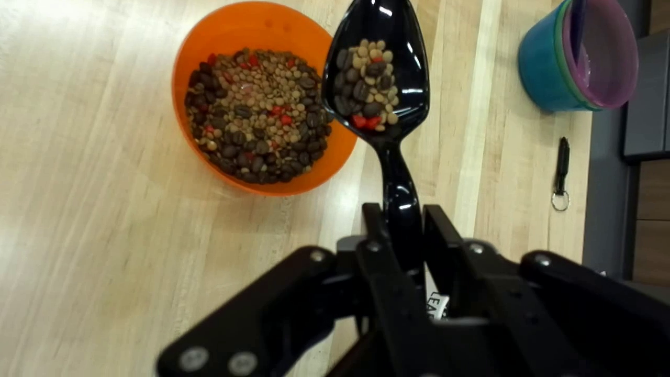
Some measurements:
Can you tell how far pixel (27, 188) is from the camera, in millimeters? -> 212 mm
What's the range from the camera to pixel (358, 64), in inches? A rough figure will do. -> 7 in
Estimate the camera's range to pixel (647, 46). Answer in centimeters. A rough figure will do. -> 240 cm
